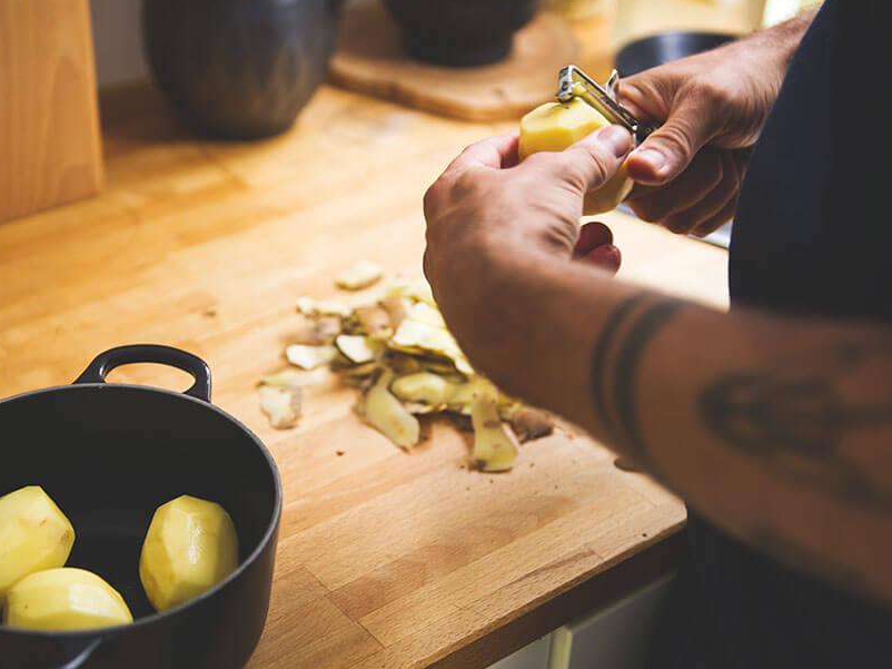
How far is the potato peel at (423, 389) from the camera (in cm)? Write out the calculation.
Edge pixels: (391, 383), (455, 392)
Physical size ≈ 4.8 cm
Size in pixels = √((455 − 391)² + (392 − 383)²) = 65 px
Focal length ≈ 1150 px
Distance from the camera = focal length × physical size / size in pixels = 1150 × 4.8 / 65 = 84.9 cm
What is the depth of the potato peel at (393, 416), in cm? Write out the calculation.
Edge pixels: (373, 383), (411, 450)
Physical size ≈ 5.5 cm
Size in pixels = √((411 − 373)² + (450 − 383)²) = 77 px
Distance from the camera = focal length × physical size / size in pixels = 1150 × 5.5 / 77 = 82.1 cm
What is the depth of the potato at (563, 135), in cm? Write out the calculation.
Edge pixels: (525, 114), (624, 199)
Physical size ≈ 8.1 cm
Size in pixels = √((624 − 525)² + (199 − 114)²) = 130 px
Distance from the camera = focal length × physical size / size in pixels = 1150 × 8.1 / 130 = 71.7 cm
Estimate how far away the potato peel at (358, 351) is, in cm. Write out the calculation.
Edge pixels: (336, 346), (383, 348)
Physical size ≈ 3.6 cm
Size in pixels = √((383 − 336)² + (348 − 346)²) = 47 px
Distance from the camera = focal length × physical size / size in pixels = 1150 × 3.6 / 47 = 88.1 cm
